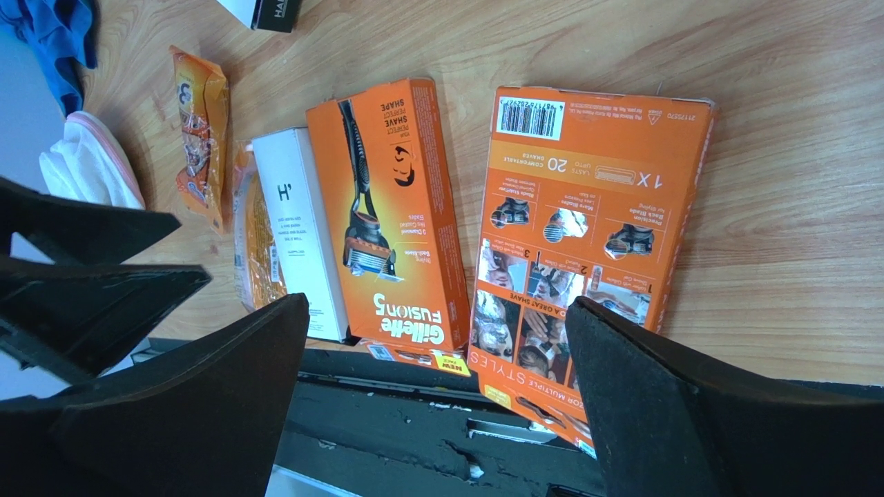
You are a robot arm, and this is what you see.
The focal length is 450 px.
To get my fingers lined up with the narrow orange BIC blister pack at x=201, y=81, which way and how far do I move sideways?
20.5 centimetres to the left

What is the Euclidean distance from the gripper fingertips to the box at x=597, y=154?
11.3 centimetres

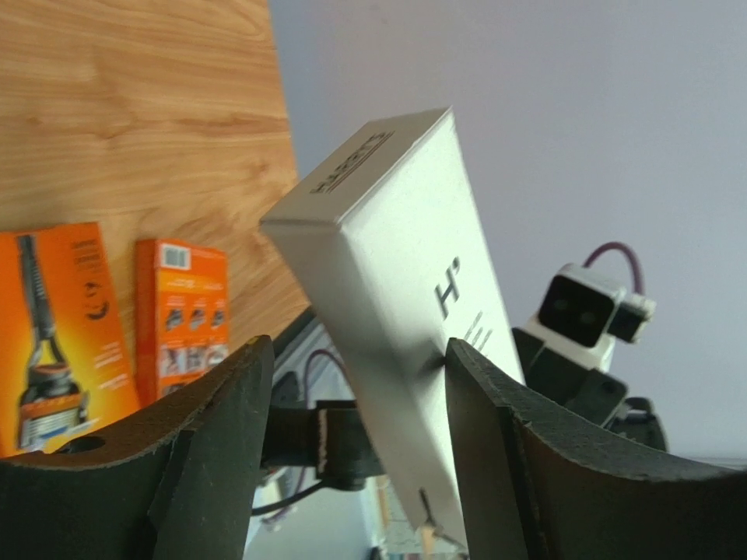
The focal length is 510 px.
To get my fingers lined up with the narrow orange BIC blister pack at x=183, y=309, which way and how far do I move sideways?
14.7 centimetres to the left

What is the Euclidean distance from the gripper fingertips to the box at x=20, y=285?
23.3 centimetres

